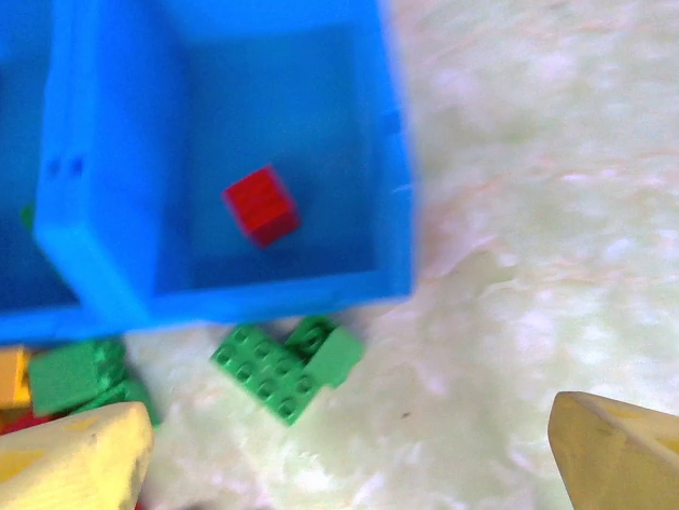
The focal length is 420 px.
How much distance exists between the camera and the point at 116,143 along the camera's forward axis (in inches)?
8.28

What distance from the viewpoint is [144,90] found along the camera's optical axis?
0.248m

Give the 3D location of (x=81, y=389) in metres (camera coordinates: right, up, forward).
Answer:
(-0.149, -0.078, 0.241)

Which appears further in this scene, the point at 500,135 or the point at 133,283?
the point at 500,135

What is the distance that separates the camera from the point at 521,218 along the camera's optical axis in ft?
0.926

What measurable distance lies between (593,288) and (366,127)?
179 mm

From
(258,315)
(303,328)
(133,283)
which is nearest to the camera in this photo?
(133,283)

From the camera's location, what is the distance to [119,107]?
217mm

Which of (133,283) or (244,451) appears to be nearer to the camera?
(133,283)

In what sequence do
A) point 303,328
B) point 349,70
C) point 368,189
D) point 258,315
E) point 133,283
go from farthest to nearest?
point 349,70, point 368,189, point 303,328, point 258,315, point 133,283

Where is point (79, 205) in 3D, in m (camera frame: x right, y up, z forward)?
(-0.113, 0.022, 0.181)

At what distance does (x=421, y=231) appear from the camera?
11.21 inches

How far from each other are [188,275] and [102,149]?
3.99 inches

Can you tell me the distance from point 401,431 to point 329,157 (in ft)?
0.614

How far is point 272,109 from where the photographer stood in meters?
0.312

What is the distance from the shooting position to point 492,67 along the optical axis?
313 mm

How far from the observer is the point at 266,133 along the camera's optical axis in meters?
0.307

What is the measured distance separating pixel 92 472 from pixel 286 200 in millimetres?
191

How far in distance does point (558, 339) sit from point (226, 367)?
205 millimetres

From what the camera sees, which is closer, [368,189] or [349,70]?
[368,189]

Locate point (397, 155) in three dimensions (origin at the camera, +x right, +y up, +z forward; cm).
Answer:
(2.4, 4.2, 17.7)

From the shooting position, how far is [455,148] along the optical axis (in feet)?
0.979

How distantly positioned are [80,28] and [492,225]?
260 millimetres
